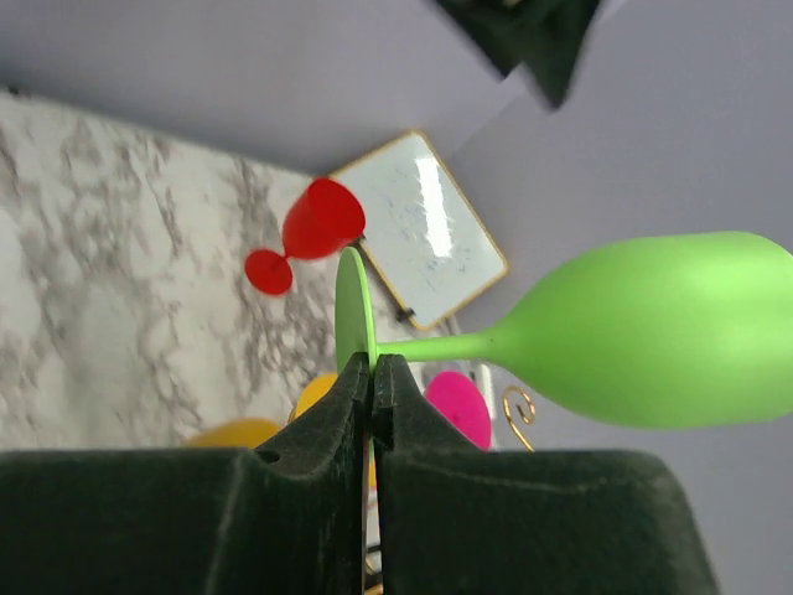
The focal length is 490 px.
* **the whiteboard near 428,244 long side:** 29.8 cm
